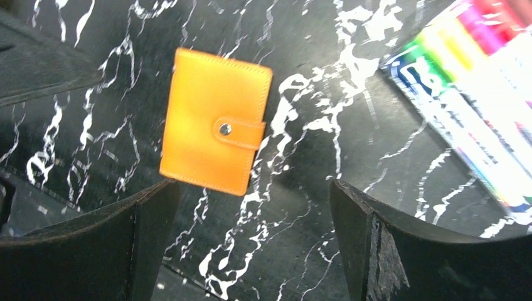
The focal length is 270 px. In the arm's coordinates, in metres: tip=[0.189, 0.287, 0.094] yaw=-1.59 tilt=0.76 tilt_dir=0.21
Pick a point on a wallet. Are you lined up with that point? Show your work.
Wallet: at (220, 86)
Going straight down, the gripper lands at: (276, 161)
Gap right in the image ≈ -0.040 m
Gap up in the image ≈ 0.061 m
Image right, in the arm's axes = (cos(yaw), sin(yaw)) = (cos(-1.59), sin(-1.59)) = (-0.019, -1.000)
Image up, in the arm's axes = (-sin(yaw), cos(yaw)) = (1.000, -0.019)
Move = gap right * image right + gap up * image up = -0.040 * (-0.019, -1.000) + 0.061 * (1.000, -0.019) = (0.062, 0.039) m
New position = tip + move = (0.189, 0.287) + (0.062, 0.039) = (0.251, 0.326) m
Distance to move = sqrt(0.062^2 + 0.039^2) = 0.073 m
Lined up (within 0.02 m)? 0.073 >= 0.02, so no
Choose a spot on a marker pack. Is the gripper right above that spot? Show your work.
Marker pack: at (458, 69)
Going straight down, the gripper lands at: (276, 161)
Gap right in the image ≈ 0.125 m
Gap up in the image ≈ 0.067 m
Image right, in the arm's axes = (cos(yaw), sin(yaw)) = (cos(-1.59), sin(-1.59)) = (-0.019, -1.000)
Image up, in the arm's axes = (-sin(yaw), cos(yaw)) = (1.000, -0.019)
Move = gap right * image right + gap up * image up = 0.125 * (-0.019, -1.000) + 0.067 * (1.000, -0.019) = (0.065, -0.126) m
New position = tip + move = (0.189, 0.287) + (0.065, -0.126) = (0.254, 0.161) m
Distance to move = sqrt(0.065^2 + (-0.126)^2) = 0.142 m
Lined up (within 0.02 m)? 0.142 >= 0.02, so no
